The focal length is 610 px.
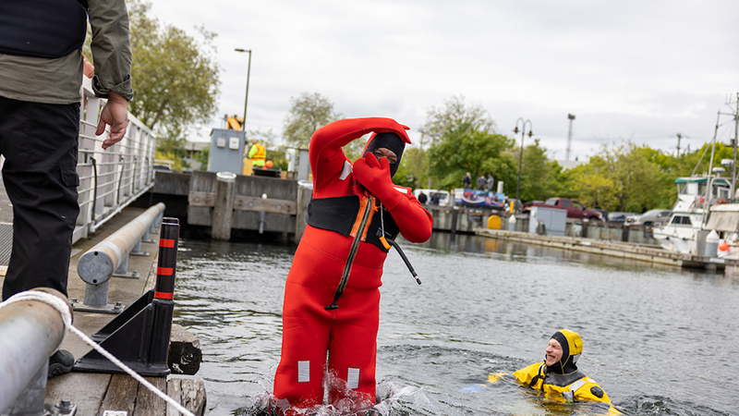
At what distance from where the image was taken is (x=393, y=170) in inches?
149

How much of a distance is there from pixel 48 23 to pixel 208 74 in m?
37.4

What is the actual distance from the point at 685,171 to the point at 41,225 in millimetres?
71006

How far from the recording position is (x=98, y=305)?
4.41 m

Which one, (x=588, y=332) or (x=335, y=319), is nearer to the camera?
(x=335, y=319)

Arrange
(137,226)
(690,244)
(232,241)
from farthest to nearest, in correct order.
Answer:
(690,244), (232,241), (137,226)

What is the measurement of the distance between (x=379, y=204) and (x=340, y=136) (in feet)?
1.65

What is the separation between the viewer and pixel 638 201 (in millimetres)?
61219

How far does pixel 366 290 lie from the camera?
357cm

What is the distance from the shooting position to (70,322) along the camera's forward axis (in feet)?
4.64

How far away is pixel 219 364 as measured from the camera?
5574 mm

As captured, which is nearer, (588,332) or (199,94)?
(588,332)

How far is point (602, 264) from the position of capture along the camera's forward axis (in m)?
25.5

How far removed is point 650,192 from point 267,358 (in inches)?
2415

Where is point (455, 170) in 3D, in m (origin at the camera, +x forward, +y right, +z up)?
(57.97, 8.15, 3.53)

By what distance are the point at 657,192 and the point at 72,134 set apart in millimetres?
65311

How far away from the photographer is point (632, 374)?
7.27 m

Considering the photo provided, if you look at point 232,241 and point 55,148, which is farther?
point 232,241

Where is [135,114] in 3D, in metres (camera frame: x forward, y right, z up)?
(37.91, -14.45, 5.79)

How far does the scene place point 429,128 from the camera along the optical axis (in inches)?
2522

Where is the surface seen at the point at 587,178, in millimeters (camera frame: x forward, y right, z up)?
(59531, 21088, 2821)

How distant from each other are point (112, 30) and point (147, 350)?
150 cm

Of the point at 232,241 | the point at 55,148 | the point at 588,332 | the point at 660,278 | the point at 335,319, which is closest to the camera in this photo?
the point at 55,148
